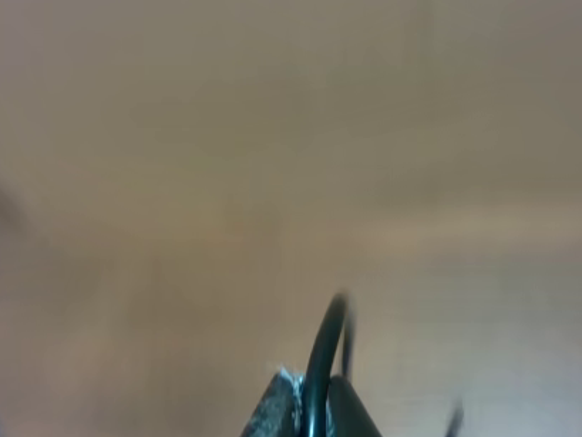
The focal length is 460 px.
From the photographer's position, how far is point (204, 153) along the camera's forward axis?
0.692 meters

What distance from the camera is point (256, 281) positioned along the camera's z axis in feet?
2.387

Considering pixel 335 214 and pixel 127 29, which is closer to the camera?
pixel 127 29

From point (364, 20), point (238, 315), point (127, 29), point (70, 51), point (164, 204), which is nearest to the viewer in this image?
point (364, 20)

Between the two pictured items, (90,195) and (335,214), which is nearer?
(335,214)

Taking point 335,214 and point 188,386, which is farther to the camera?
point 335,214

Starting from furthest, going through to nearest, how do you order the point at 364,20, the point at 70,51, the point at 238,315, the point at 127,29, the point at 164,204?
1. the point at 164,204
2. the point at 238,315
3. the point at 70,51
4. the point at 127,29
5. the point at 364,20

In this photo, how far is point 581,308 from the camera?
52.4cm

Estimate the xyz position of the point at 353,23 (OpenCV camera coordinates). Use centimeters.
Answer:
(6.9, -21.2, 50.1)

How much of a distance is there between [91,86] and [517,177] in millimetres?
587

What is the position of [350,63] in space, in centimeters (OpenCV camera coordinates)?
(7.0, -18.0, 53.7)

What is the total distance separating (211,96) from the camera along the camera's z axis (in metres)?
0.613

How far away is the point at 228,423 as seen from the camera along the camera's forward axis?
1.914ft

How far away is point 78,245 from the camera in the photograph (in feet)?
3.113

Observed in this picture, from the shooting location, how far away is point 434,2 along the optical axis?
46.6 cm

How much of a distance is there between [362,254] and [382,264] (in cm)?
3.8

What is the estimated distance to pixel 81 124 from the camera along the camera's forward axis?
70.1cm

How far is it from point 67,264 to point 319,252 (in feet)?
1.695

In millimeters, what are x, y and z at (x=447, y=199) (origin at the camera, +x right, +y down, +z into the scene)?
(228, -27, 657)

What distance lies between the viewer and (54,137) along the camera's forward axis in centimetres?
73.3

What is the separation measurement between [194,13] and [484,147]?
38.7 centimetres

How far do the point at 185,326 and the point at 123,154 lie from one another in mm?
282

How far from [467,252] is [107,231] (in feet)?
2.129
